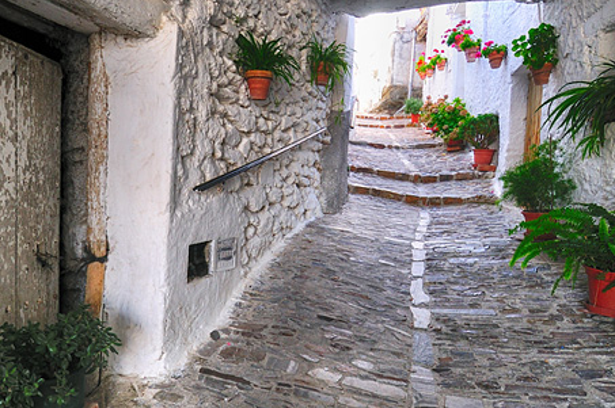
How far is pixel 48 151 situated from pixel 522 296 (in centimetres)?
317

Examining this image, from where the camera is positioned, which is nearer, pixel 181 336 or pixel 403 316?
pixel 181 336

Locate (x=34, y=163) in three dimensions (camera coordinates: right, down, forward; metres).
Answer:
(-1.36, -0.20, 2.04)

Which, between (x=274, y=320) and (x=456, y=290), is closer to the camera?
(x=274, y=320)

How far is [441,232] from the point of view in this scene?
490 cm

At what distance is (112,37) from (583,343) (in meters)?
3.09

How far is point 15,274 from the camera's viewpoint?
6.40 feet

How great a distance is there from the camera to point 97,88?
87.9 inches

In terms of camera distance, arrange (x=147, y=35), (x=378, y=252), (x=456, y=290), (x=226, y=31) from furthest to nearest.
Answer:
(x=378, y=252) → (x=456, y=290) → (x=226, y=31) → (x=147, y=35)

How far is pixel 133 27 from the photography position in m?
2.04

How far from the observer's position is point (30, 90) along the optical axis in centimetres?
199

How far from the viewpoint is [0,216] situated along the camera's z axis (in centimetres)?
185

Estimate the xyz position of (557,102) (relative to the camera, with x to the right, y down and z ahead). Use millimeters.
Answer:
(2472, -1032, 4722)

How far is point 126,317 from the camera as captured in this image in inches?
91.2

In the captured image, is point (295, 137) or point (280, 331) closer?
point (280, 331)

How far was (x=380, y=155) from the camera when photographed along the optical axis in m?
9.11

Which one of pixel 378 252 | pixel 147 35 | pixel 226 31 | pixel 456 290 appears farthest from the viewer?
pixel 378 252

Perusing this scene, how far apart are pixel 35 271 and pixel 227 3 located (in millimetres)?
1955

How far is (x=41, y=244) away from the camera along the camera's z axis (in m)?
2.12

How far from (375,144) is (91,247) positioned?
832 centimetres

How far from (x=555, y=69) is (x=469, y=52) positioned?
112 inches

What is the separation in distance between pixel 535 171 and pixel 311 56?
227 cm

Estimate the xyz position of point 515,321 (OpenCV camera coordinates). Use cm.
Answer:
(129, 75, 298)
